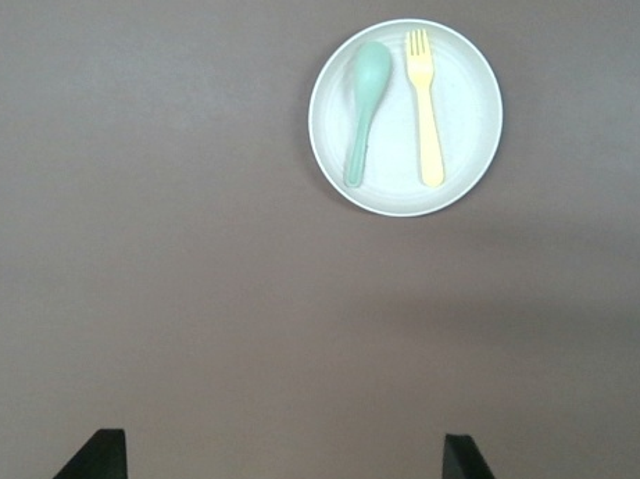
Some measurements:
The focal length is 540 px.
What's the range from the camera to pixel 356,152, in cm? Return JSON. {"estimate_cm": 58.6}
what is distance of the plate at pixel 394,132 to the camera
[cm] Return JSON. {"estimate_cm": 58.7}
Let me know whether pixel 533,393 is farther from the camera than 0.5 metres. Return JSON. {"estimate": true}
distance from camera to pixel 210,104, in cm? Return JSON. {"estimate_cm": 59.2}
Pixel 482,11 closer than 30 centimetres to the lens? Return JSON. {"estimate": false}
